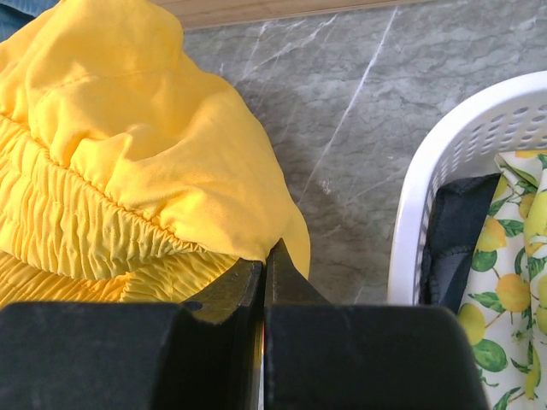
Query: ok so point (162, 161) and point (465, 306), which one is further away from the camera in this shot
Result: Point (465, 306).
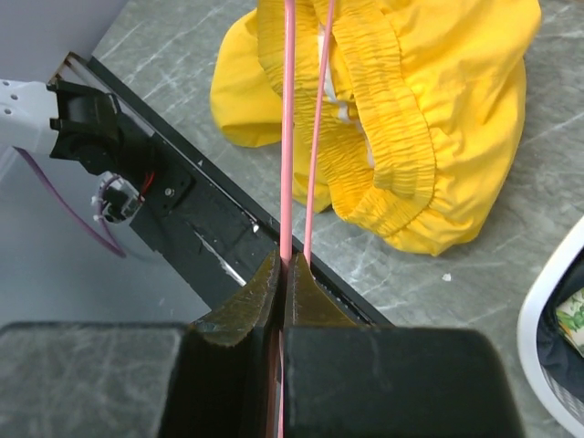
Query: ok so point (234, 71) and point (339, 58), which one is further away from the camera in this shot
Result: Point (234, 71).
